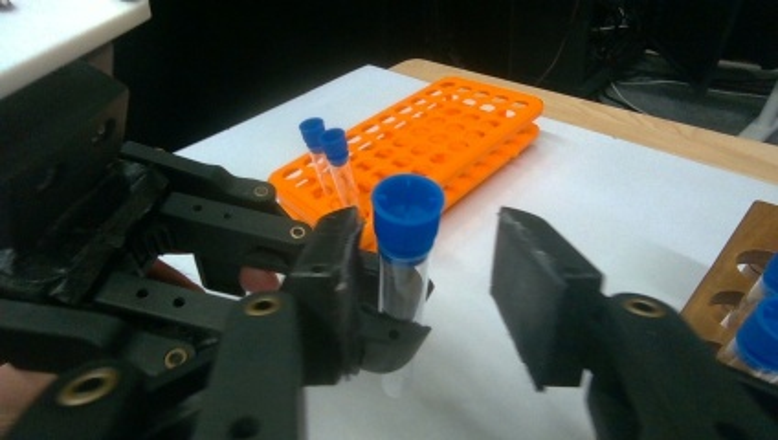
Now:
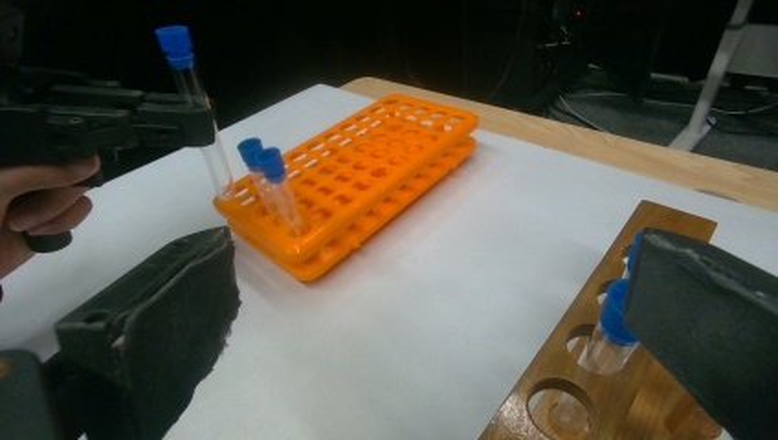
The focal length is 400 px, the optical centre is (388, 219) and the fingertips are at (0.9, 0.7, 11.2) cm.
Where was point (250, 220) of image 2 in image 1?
[304, 203]
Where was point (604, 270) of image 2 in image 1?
[716, 278]
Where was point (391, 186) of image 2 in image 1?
[451, 173]
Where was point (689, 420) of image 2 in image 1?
out of view
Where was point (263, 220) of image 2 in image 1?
[317, 203]
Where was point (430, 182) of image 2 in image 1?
[489, 170]
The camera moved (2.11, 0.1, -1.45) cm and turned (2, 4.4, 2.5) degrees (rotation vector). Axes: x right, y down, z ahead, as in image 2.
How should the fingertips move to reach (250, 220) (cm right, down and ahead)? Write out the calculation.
Match in image 1: (304, 203)
Lens distortion: small
Corrected for the turn = (304, 203) rotated by (-2, -4.4, -2.5) degrees = (271, 221)
Shift in x = 271 − 250 = 21 px
Pixels from centre = 271 − 388 = -117 px
Depth = (focal length × move right − pixels from centre × move ahead) / shift = (400 × 2.11 − (-117) × (-1.45)) / 21 = (844 − 169.65) / 21 = 674.35 / 21 = 32.1 cm
Right of the camera = (x − centre x) × depth / focal length = (250 − 388) × 32.1 / 400 = -11.1 cm
Down from the camera = (y − centre y) × depth / focal length = (220 − 219) × 32.1 / 400 = 0.1 cm
Offset = (right, down, depth) − fingertips = (-11.1, 0.1, 32.1) − (0.9, 0.7, 11.2) = (-12.0, -0.6, 20.9) cm
Would closing now pinch that exact spot? no
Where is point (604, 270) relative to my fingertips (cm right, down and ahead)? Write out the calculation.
Match in image 1: (716, 278)
Lens distortion: small
Corrected for the turn = (716, 278) rotated by (-2, -4.4, -2.5) degrees = (671, 276)
Shift in x = 671 − 604 = 67 px
Pixels from centre = 671 − 388 = 283 px
Depth = (focal length × move right − pixels from centre × move ahead) / shift = (400 × 2.11 − 283 × (-1.45)) / 67 = (844 − (-410.35)) / 67 = 1254.35 / 67 = 18.7 cm
Right of the camera = (x − centre x) × depth / focal length = (604 − 388) × 18.7 / 400 = 10.1 cm
Down from the camera = (y − centre y) × depth / focal length = (270 − 219) × 18.7 / 400 = 2.4 cm
Offset = (right, down, depth) − fingertips = (10.1, 2.4, 18.7) − (0.9, 0.7, 11.2) = (9.2, 1.7, 7.5) cm
Would closing now pinch that exact spot? no
